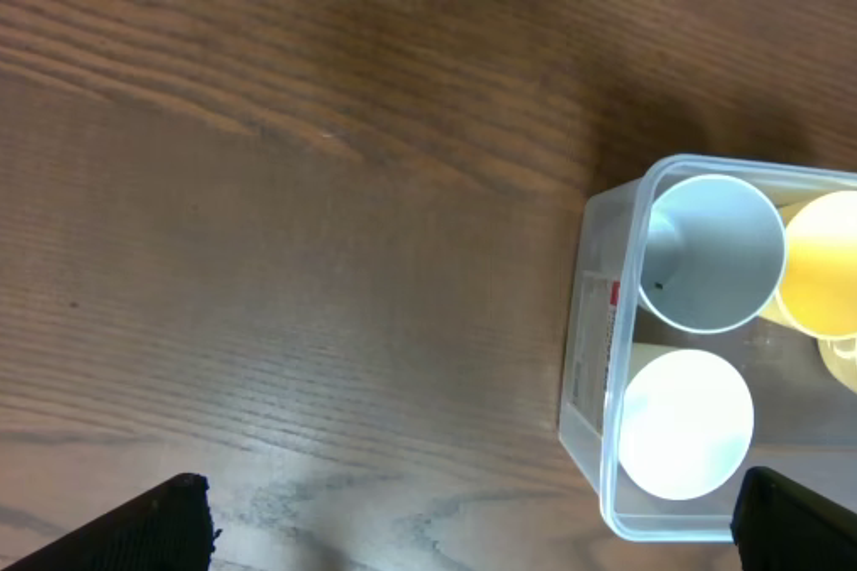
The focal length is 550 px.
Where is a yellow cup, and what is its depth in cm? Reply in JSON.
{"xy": [847, 237], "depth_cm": 29.5}
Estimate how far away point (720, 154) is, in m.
0.355
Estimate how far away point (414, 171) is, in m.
0.323
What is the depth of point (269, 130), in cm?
30.6
